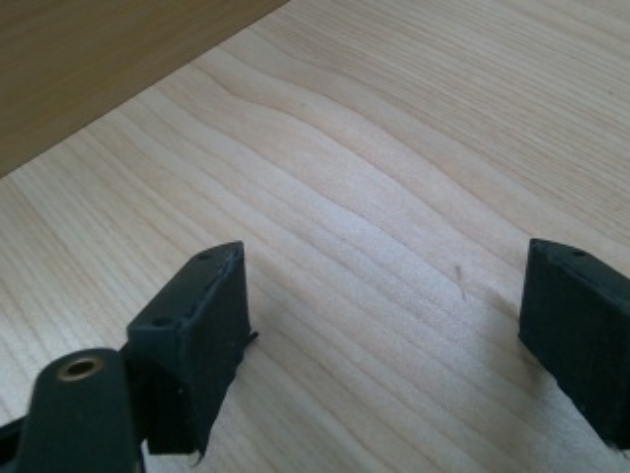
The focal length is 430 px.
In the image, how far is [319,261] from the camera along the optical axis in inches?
4.47

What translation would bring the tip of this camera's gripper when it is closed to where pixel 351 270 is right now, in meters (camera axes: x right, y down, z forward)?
(-0.008, 0.003, 0.000)

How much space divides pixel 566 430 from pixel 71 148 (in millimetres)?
156

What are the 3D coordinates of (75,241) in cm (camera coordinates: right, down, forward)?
(-6.5, 0.1, 12.2)

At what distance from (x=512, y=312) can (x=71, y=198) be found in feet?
0.413

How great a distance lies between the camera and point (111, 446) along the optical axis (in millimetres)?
46

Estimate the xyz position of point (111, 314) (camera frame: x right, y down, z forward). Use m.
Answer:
(-0.050, 0.019, 0.110)

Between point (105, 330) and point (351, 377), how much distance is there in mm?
61

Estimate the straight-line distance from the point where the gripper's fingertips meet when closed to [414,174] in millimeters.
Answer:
31

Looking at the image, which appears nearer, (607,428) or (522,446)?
(607,428)

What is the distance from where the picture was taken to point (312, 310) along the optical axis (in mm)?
107

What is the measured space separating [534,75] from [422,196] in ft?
0.222

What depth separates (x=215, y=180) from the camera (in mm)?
129

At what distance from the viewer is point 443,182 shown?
12.3 cm

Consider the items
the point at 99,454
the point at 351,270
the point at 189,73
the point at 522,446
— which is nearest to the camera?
the point at 99,454

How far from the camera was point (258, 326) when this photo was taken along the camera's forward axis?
106mm

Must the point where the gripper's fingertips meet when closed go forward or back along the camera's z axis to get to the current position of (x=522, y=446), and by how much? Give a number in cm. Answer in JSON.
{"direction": "back", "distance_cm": 2.4}

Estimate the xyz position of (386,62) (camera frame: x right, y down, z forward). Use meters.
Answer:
(0.026, -0.063, 0.152)

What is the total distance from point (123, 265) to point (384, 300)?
0.069 metres

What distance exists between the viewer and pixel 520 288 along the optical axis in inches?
4.15

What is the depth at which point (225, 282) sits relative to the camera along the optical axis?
7.6cm

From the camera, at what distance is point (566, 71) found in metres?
0.144

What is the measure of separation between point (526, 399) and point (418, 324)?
2.9 centimetres

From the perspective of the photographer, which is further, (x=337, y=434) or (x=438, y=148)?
(x=438, y=148)

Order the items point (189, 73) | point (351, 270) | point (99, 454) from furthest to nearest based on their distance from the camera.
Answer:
point (189, 73)
point (351, 270)
point (99, 454)

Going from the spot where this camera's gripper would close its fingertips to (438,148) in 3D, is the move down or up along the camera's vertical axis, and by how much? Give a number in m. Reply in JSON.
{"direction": "up", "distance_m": 0.034}

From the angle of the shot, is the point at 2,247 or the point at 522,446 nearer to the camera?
the point at 522,446
